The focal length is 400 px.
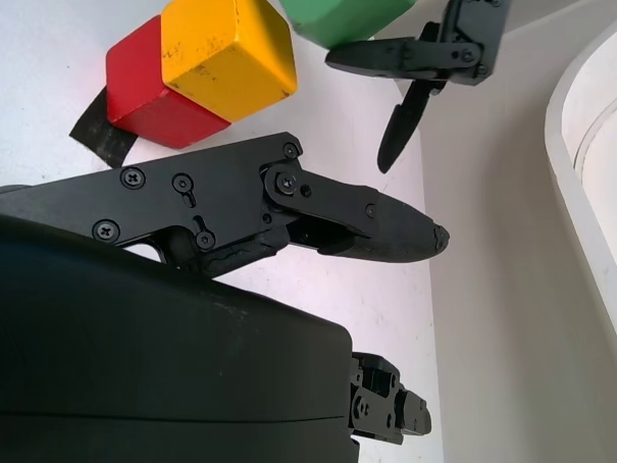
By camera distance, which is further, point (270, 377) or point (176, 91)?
point (176, 91)

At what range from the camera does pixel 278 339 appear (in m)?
0.076

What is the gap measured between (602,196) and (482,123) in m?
0.374

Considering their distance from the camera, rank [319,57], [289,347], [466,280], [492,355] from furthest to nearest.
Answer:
[466,280] → [492,355] → [319,57] → [289,347]

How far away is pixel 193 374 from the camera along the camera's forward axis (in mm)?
63

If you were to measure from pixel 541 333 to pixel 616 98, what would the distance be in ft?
2.050

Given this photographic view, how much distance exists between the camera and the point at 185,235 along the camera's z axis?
84 mm

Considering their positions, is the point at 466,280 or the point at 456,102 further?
the point at 456,102

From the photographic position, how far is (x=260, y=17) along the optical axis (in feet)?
0.643

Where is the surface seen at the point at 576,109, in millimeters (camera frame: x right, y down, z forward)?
(593, -270, 864)

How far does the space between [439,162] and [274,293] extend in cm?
89.2

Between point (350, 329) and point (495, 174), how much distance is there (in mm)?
768

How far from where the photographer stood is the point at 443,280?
2.911ft

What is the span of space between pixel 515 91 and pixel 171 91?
116.3 centimetres

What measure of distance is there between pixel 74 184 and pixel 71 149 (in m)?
0.153

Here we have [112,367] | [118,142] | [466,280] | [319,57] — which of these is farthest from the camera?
[466,280]

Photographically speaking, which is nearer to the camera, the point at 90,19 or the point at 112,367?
the point at 112,367

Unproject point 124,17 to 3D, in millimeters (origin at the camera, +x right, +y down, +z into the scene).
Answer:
(-114, -133, 249)

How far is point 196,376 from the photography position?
0.063 m

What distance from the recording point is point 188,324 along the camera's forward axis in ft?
0.206

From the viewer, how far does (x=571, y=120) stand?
2.802 feet

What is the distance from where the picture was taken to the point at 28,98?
0.185 m

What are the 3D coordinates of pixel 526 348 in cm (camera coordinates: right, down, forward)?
(40.1, 21.5, 72.4)
